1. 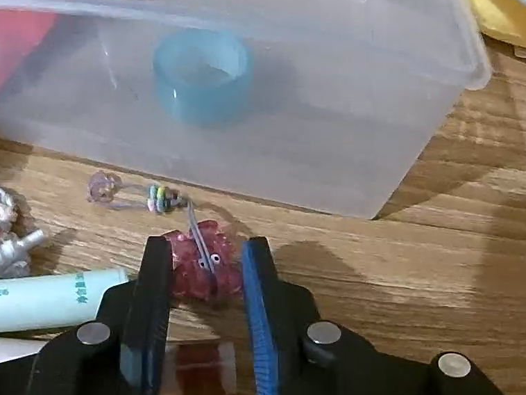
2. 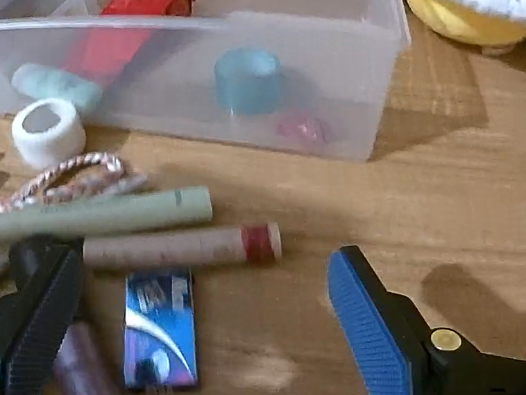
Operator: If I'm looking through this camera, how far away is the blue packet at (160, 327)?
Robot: 0.153 m.
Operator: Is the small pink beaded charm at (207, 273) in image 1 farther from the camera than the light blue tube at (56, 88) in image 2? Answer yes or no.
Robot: No.
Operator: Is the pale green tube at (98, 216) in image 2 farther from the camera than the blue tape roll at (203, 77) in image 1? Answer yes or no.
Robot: Yes.
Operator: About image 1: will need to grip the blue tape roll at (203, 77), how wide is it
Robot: 0.025 m.
